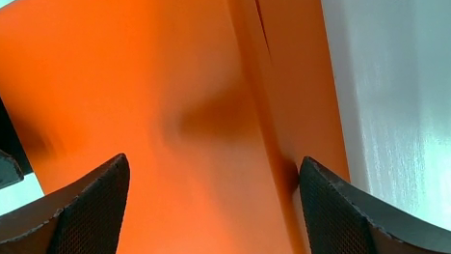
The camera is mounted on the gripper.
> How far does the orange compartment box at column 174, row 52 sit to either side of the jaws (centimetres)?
Probably 1.5 centimetres left.
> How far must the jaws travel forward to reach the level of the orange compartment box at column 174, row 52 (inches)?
Approximately 1.3 inches.
